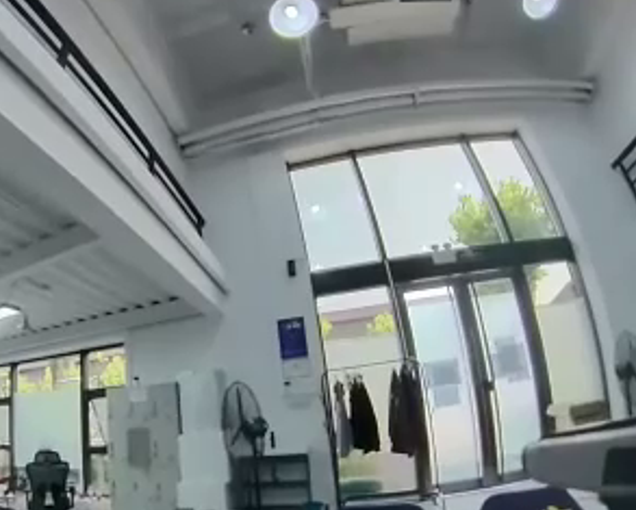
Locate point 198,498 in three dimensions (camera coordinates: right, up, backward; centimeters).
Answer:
(-97.3, -222.2, -232.2)

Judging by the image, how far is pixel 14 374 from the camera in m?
3.433

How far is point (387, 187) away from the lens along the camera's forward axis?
4.784 meters

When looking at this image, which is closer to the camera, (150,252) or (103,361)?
(150,252)

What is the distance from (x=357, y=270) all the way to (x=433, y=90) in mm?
2677

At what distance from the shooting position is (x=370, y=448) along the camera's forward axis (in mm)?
2827

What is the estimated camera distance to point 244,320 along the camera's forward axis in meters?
3.675

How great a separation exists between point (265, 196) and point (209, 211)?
775 mm

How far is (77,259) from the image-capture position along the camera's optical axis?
235.5cm

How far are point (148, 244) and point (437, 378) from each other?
3358 mm

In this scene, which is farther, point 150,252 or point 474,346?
point 474,346

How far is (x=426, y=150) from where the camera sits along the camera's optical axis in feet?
16.731

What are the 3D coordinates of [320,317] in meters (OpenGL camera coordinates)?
(0.042, -0.733, -3.945)

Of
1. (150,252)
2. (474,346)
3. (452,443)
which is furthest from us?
(474,346)

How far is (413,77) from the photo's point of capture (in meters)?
4.971

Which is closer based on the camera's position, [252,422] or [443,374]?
[252,422]

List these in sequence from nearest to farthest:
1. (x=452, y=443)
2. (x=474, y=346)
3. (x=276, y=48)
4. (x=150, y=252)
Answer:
1. (x=150, y=252)
2. (x=452, y=443)
3. (x=474, y=346)
4. (x=276, y=48)

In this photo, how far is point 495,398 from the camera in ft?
11.801

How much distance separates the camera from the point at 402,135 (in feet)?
16.240

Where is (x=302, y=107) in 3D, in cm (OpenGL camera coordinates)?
(-12.1, 190.9, -439.0)

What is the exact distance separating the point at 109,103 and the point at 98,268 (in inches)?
57.95

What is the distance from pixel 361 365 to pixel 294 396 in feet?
2.721

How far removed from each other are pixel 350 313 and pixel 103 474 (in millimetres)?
3892
